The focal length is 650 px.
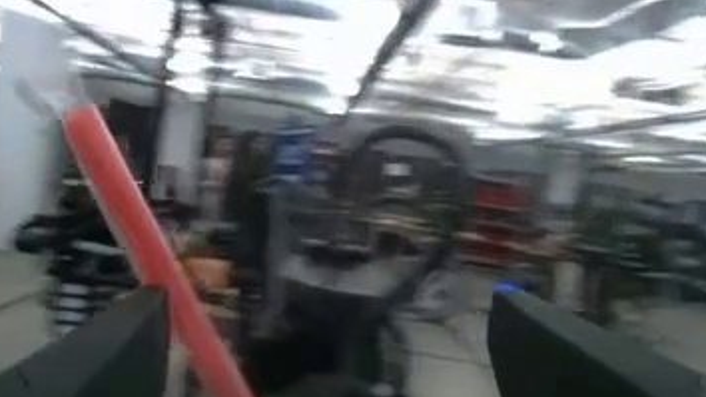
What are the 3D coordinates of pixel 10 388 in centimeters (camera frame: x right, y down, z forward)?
(-3.6, 2.0, 6.4)

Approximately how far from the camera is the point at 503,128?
4997 mm

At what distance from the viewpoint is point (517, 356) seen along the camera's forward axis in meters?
0.099

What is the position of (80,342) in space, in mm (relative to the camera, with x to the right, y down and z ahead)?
(-34, 18, 77)

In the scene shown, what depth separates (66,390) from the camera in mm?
65

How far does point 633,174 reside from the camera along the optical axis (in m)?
4.973

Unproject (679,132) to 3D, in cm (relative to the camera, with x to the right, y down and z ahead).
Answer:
(230.1, -46.5, 494.7)

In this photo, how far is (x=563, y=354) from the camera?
88 millimetres

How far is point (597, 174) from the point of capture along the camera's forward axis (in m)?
4.983

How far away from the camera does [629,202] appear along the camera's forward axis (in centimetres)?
493.5

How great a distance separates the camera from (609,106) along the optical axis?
16.309ft

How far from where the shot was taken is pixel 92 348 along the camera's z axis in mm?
76
